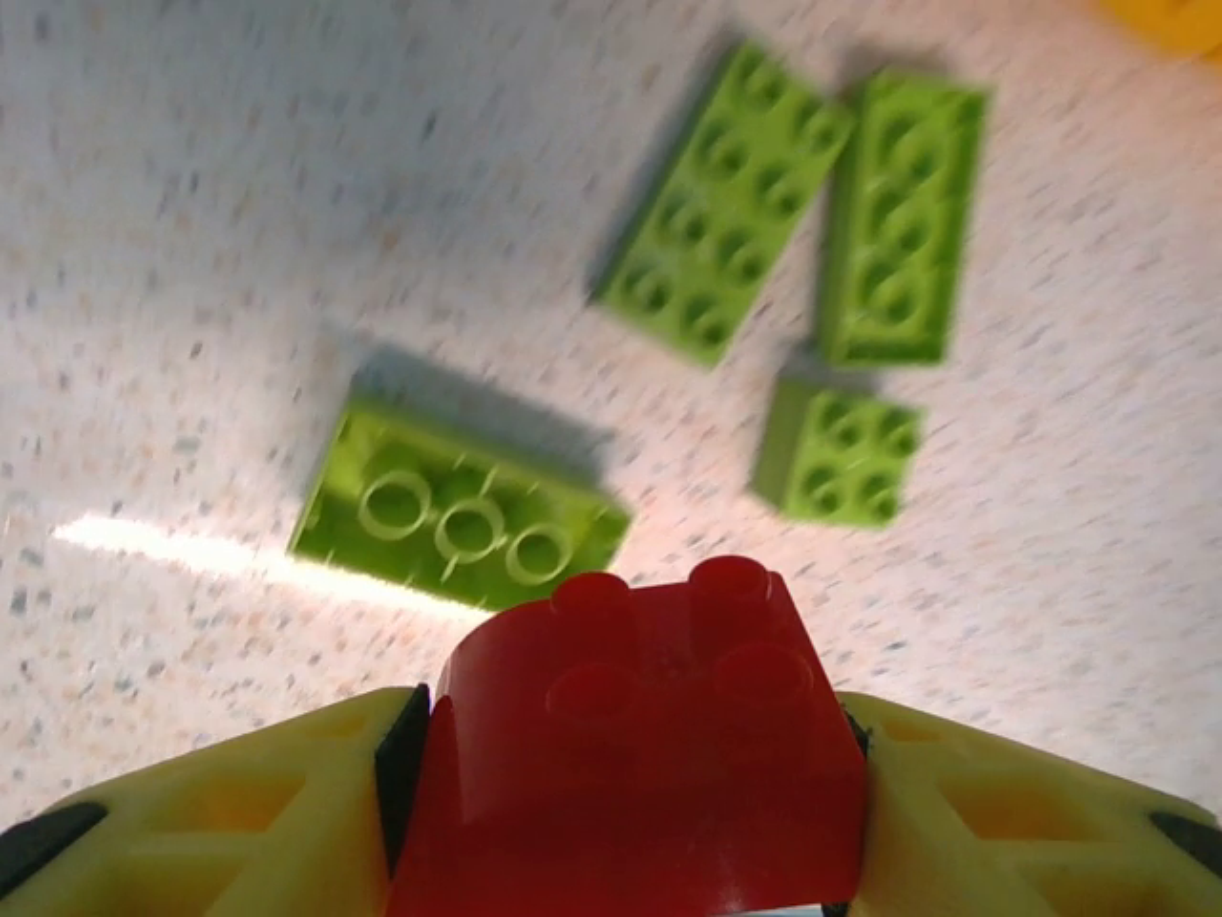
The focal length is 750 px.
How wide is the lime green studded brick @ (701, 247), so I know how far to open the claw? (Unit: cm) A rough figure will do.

3 cm

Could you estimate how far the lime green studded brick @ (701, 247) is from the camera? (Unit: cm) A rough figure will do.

Close to 16 cm.

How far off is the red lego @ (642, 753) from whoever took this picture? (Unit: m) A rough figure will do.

Looks like 0.07 m.

